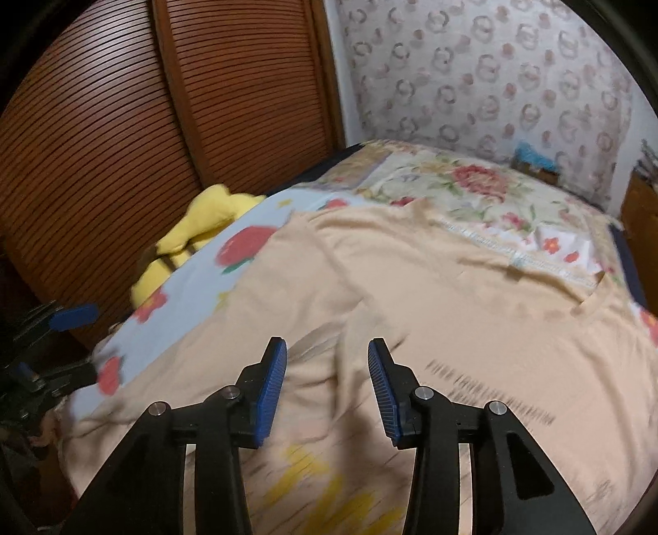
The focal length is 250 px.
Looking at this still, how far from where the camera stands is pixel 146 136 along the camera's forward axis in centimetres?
51.4

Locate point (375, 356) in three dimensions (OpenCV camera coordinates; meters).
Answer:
(0.021, 0.032, 0.105)

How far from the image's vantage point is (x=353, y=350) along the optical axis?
16.8cm

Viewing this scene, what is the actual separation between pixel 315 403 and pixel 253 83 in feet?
3.229

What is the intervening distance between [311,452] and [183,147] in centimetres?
85.1

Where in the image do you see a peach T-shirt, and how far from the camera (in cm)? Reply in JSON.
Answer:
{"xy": [432, 296], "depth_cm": 18.7}

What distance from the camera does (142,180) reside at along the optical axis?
564mm

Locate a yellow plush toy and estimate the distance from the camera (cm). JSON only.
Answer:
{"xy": [197, 230], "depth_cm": 46.7}

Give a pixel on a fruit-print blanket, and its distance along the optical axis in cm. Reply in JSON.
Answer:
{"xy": [246, 243], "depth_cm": 28.2}

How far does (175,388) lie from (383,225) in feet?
0.791

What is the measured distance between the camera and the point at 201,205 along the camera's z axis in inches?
18.70

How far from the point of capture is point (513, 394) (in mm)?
121

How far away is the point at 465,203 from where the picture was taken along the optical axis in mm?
757

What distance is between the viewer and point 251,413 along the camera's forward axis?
0.232 ft

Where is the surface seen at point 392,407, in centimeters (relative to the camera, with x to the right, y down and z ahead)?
(2.2, 4.1, 7.5)

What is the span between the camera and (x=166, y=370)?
0.570 ft

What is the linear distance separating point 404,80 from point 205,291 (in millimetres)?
2017

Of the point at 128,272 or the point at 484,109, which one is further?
the point at 484,109

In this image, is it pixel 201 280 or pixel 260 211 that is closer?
pixel 201 280

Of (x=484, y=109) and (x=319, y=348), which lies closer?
(x=319, y=348)
